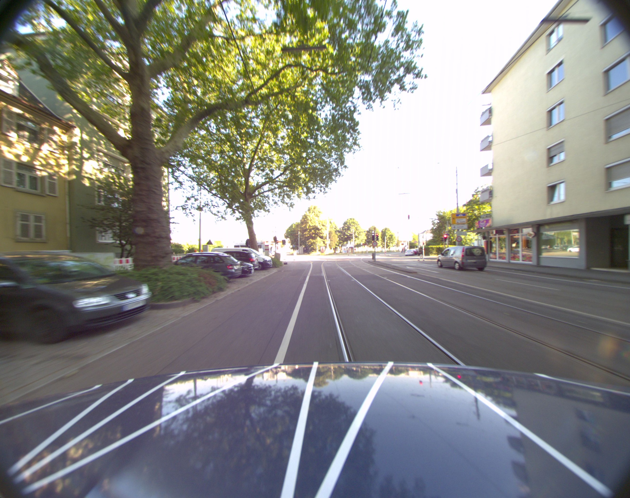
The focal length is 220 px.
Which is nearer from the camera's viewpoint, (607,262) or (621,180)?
(621,180)

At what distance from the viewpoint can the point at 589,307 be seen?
6.69 m

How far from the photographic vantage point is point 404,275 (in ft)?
46.1

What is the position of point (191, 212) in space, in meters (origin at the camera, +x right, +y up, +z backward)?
(-10.85, 3.37, -19.26)

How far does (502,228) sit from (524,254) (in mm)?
3158

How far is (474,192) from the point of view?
29.9m

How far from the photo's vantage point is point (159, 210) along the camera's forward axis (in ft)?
25.6

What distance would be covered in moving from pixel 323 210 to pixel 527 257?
5496 cm

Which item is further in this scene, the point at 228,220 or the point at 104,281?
the point at 228,220

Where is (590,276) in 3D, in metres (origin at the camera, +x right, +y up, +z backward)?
(15.70, -1.45, -12.64)

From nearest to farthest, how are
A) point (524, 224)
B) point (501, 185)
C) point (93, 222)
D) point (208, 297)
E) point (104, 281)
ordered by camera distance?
1. point (104, 281)
2. point (208, 297)
3. point (93, 222)
4. point (524, 224)
5. point (501, 185)

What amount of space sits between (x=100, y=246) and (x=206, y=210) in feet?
26.8

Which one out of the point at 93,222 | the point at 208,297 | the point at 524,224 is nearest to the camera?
the point at 208,297

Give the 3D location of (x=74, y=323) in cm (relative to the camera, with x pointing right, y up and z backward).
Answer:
(-427, -126, -391)

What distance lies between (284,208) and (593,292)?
2767 centimetres

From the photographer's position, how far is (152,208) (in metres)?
7.56

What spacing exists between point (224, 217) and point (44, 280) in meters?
17.2

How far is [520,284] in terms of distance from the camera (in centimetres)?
1134

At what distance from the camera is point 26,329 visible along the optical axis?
3858mm

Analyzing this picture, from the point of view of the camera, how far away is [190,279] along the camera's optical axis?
314 inches

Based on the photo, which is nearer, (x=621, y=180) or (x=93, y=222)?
(x=621, y=180)

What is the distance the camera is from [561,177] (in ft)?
49.2

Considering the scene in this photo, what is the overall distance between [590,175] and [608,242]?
4207 mm
